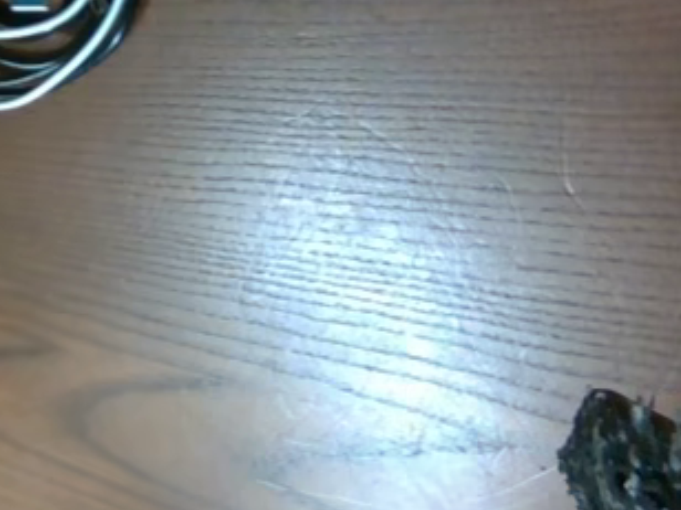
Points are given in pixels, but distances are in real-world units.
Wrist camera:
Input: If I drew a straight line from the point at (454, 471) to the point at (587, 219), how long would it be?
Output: 4.4 inches
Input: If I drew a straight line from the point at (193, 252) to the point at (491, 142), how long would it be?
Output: 4.5 inches
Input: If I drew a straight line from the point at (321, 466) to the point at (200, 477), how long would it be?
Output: 2.4 inches
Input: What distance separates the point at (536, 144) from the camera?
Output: 9.0 inches
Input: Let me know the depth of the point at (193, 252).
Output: 10.7 inches
